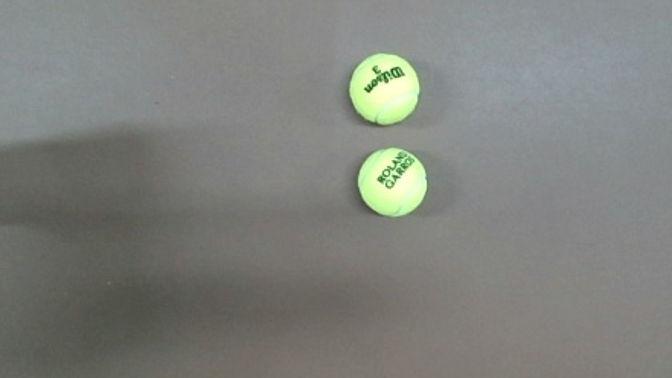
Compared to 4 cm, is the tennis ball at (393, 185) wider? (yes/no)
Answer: yes
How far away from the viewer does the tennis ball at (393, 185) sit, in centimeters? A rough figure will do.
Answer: 57 cm
